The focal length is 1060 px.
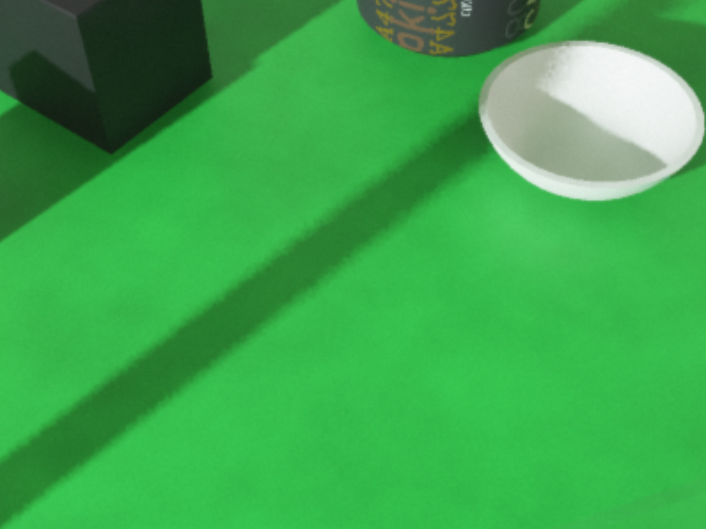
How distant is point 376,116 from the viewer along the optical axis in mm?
414

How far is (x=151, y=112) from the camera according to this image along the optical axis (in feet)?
1.340

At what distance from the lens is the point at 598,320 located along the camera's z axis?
34.6 centimetres

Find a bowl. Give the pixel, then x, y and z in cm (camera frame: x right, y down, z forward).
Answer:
(591, 119), at (9.2, -5.6, 40.5)

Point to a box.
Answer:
[80, 13]

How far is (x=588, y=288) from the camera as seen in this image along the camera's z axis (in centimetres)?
35.5

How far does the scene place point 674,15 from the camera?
455 mm

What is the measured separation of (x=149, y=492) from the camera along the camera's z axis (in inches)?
12.10

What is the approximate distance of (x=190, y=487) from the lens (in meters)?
0.308
